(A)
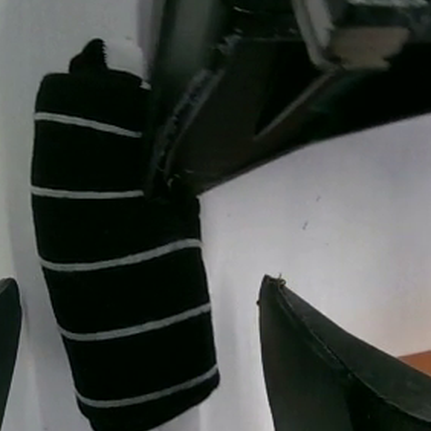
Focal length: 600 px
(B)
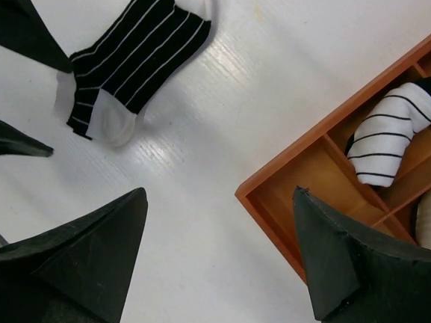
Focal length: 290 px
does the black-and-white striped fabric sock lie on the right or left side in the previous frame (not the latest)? left
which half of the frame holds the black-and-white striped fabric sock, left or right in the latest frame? right
